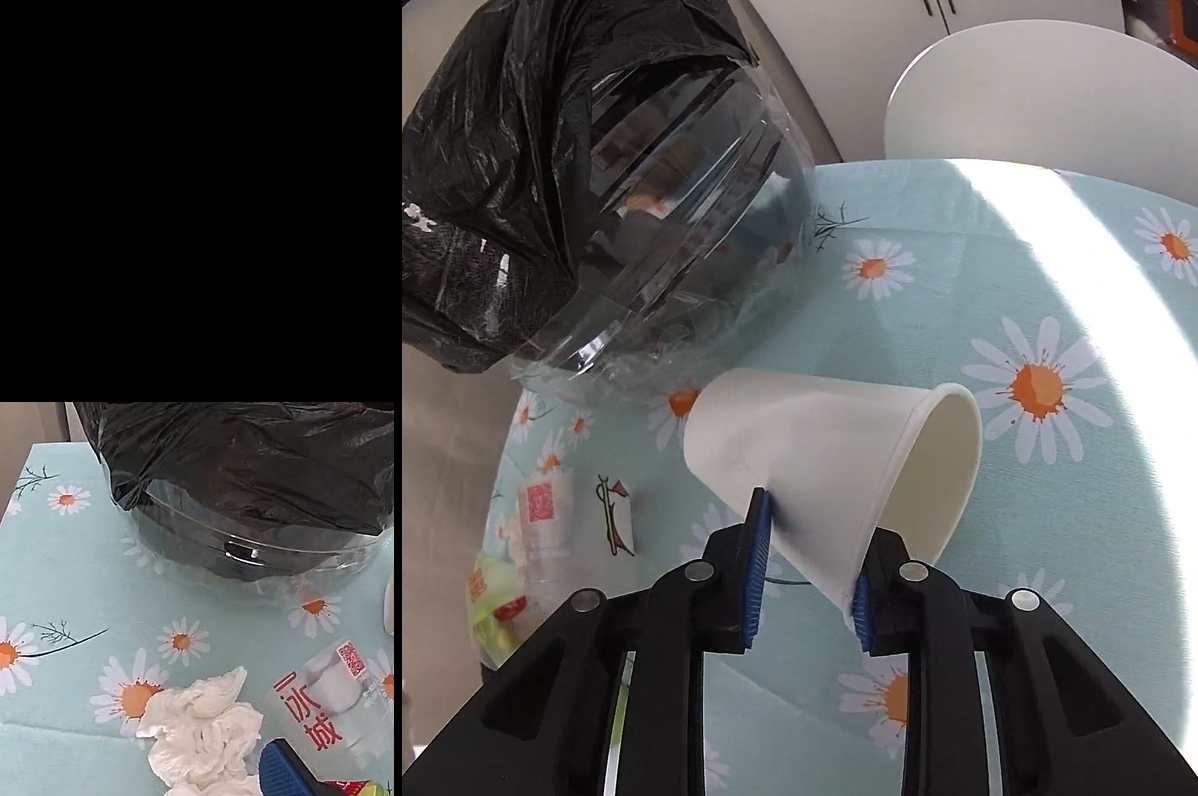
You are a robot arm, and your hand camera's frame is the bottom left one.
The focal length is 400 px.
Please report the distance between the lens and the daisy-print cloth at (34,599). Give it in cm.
It's about 28.8 centimetres away.
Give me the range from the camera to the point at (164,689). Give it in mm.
I'd estimate 264 millimetres.
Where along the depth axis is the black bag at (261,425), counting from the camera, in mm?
That's 152 millimetres.
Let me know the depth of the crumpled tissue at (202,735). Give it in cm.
Approximately 21.9 centimetres.
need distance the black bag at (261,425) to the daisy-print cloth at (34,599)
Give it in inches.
About 8.5 inches.
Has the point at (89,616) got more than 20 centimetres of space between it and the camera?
Yes
